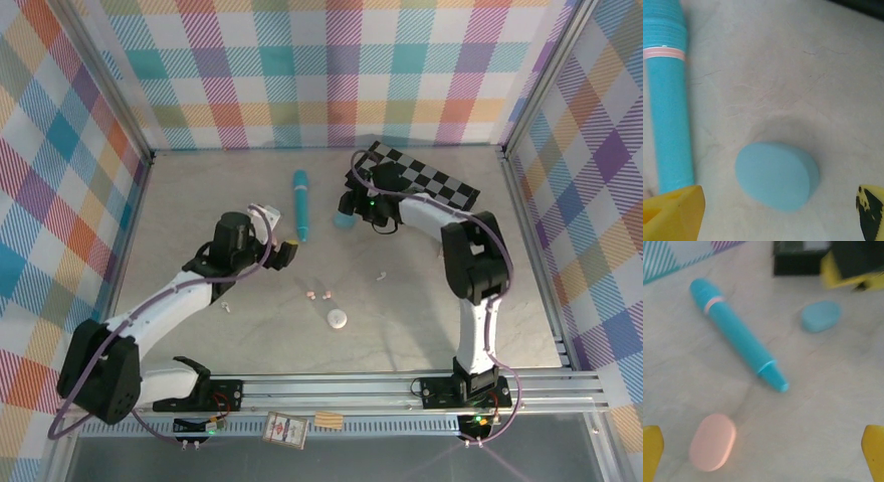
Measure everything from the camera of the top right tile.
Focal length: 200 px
(1) With respect to the gripper, is the teal pen at pixel (666,111) located on the left or on the right?
Solution: left
(2) How far forward along the tool axis does the teal pen at pixel (666,111) sit relative to the gripper's fingertips (centimeters)?
Solution: 10.1 cm
